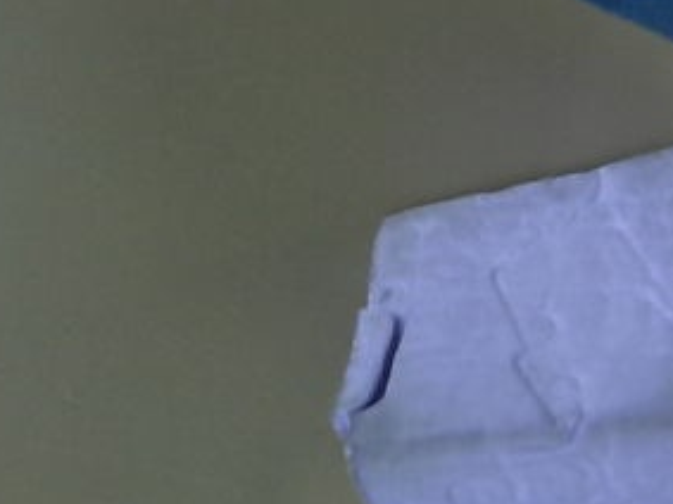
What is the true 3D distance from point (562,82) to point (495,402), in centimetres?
Approx. 6.0 centimetres
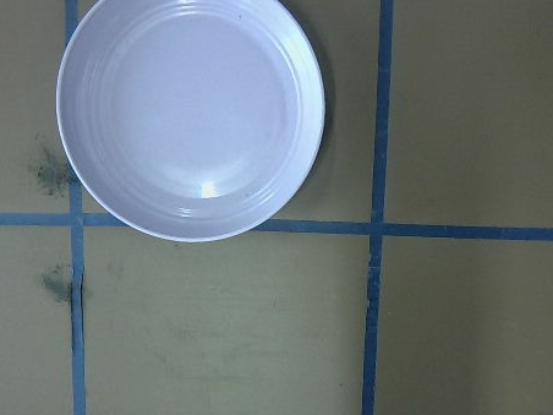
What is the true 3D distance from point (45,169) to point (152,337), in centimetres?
Approx. 15.8 centimetres
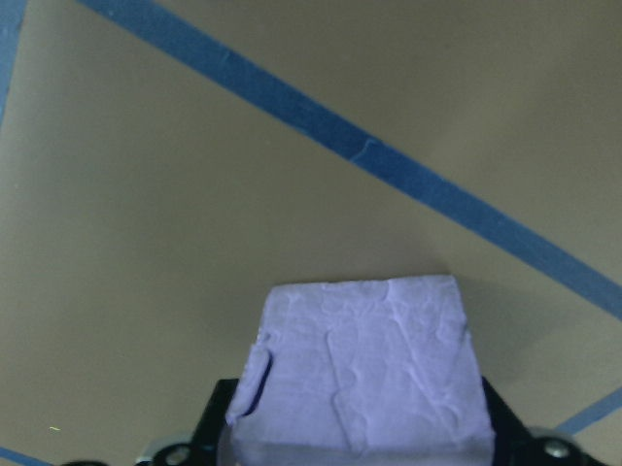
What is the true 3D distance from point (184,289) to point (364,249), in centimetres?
Approx. 6.7 centimetres
